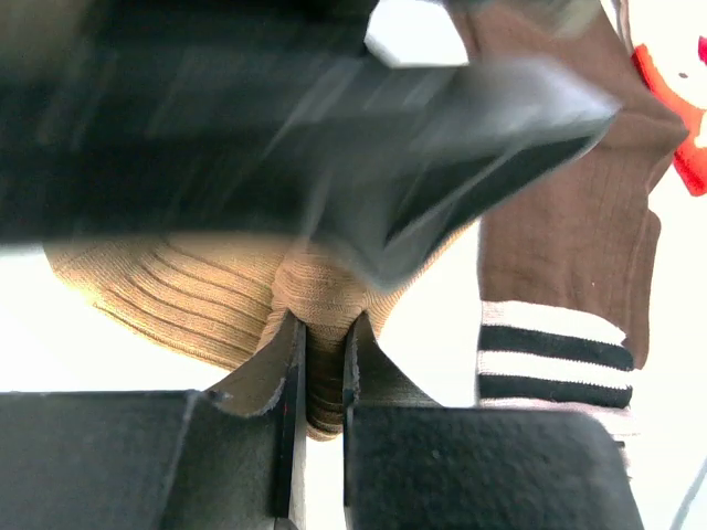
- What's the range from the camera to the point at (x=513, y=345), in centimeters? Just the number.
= 18.0
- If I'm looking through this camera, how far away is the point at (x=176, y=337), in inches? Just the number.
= 5.8
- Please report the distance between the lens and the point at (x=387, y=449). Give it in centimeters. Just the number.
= 3.1
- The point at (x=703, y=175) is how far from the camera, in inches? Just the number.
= 8.2
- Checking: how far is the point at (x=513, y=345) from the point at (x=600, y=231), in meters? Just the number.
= 0.069
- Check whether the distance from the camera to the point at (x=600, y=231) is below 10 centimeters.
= No.
